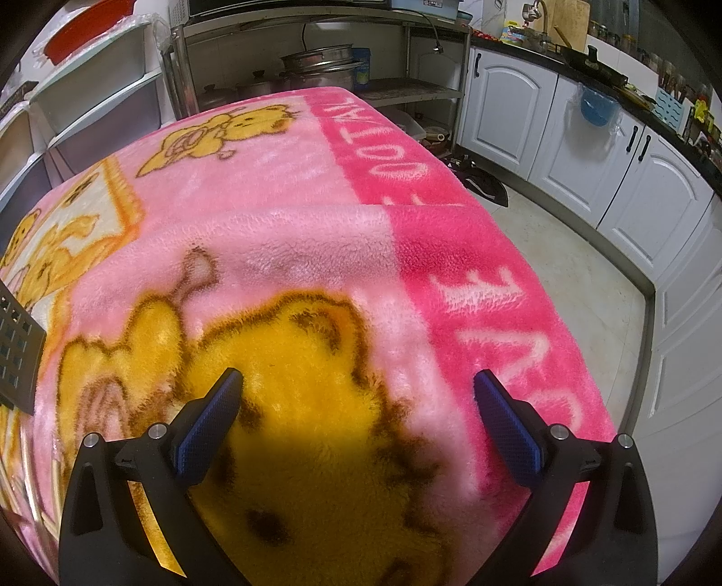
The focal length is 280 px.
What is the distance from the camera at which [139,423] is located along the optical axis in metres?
0.087

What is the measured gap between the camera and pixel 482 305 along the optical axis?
4.80 inches

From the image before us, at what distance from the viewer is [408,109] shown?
3.799 feet

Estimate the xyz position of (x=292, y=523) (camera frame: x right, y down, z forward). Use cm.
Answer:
(-2.3, 8.0, 7.1)

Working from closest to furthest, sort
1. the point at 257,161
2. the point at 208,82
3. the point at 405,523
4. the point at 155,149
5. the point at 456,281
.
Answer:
the point at 405,523
the point at 456,281
the point at 257,161
the point at 155,149
the point at 208,82

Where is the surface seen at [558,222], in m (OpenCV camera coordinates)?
(0.991, -0.367, 1.074)

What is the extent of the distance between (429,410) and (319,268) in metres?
0.080

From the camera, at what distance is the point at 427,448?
89 mm

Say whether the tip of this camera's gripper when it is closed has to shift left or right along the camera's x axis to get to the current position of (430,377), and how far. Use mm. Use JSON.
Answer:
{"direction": "right", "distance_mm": 28}

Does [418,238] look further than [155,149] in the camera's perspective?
No

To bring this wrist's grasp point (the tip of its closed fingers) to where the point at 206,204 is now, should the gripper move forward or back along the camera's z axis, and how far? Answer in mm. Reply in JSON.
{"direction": "forward", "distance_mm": 45}

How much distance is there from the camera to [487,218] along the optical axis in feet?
0.502

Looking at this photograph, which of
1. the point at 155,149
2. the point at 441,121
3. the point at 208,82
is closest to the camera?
the point at 155,149

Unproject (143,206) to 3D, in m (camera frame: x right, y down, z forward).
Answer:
(-0.192, -0.081, 0.183)

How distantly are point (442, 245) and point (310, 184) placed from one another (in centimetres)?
10.5

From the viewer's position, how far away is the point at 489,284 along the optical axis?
0.423 ft

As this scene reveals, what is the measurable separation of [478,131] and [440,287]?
4.613 feet

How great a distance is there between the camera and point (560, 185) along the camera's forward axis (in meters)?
0.949

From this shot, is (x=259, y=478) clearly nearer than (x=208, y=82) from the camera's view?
Yes

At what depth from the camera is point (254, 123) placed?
27.6 centimetres

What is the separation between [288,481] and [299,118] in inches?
13.33

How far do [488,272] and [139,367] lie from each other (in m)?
0.186

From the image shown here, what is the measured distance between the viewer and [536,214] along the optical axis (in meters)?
1.091

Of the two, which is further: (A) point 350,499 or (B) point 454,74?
(B) point 454,74

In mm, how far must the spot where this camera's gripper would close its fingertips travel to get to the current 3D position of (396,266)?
54

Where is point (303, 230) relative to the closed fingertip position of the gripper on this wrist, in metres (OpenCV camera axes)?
(-0.027, -0.069, 0.001)

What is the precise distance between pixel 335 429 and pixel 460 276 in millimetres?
91
